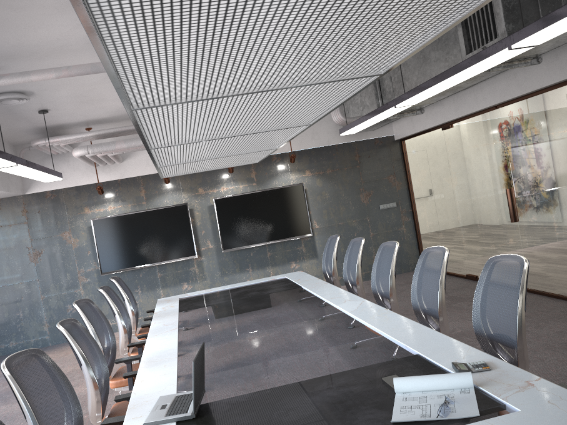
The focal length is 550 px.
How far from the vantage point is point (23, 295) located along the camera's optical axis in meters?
9.04

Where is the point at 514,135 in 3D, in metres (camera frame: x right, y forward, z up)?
(2.86, 6.93, 0.96)

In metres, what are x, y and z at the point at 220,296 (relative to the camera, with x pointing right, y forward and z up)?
(-0.72, 6.38, -0.97)

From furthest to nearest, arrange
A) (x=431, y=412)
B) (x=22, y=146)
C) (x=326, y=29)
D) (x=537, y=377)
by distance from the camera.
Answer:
(x=22, y=146) > (x=537, y=377) > (x=431, y=412) > (x=326, y=29)

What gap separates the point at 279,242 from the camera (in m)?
9.83

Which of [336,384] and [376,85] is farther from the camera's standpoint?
[376,85]

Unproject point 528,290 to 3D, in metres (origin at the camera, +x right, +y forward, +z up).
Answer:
(3.14, 7.16, -1.00)

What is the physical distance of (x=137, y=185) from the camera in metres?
9.39

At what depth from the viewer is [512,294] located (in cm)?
315

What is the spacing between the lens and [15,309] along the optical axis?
9016 mm

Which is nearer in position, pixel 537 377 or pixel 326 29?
pixel 326 29

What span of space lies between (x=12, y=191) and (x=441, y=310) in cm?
694

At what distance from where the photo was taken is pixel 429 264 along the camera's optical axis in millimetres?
4245

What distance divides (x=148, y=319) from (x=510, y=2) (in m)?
4.84

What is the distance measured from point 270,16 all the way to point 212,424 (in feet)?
6.02

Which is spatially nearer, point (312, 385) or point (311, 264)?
point (312, 385)

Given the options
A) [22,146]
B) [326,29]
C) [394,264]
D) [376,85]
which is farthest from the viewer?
[22,146]

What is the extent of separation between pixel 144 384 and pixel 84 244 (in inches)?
250

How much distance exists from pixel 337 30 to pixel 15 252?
8445 millimetres

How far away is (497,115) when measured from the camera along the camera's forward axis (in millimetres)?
7197

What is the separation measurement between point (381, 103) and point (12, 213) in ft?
20.1

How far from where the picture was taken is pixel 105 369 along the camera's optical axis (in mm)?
4019

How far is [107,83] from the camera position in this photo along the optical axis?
6205 mm
